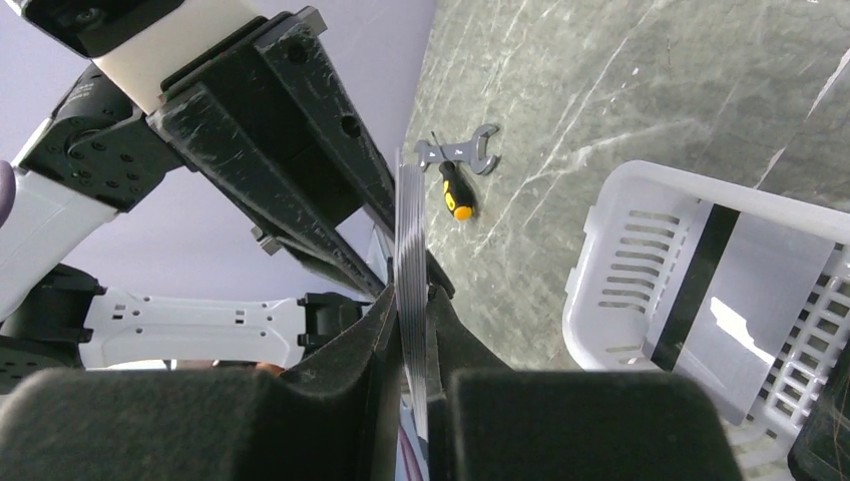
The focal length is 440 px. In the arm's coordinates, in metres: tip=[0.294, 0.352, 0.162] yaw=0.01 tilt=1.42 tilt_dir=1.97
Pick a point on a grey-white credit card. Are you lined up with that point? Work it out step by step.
Grey-white credit card: pixel (736, 295)
Going straight down, the gripper lands at: (705, 309)
Gap right in the picture ≈ 0.016 m
Gap up in the picture ≈ 0.004 m
Picture right, in the arm's axes = (cos(yaw), sin(yaw)) = (cos(0.01), sin(0.01)) = (1.000, 0.010)
Picture up, in the arm's axes = (-sin(yaw), cos(yaw)) = (-0.010, 1.000)
Move = gap right · picture right + gap up · picture up = 0.016 · (1.000, 0.010) + 0.004 · (-0.010, 1.000) = (0.016, 0.004) m
Target = tip + move = (0.294, 0.352) + (0.016, 0.004) = (0.310, 0.356) m
Distance to move = √(0.016² + 0.004²) = 0.016 m
Lined up (within 0.02 m)? 0.016 < 0.02, so yes
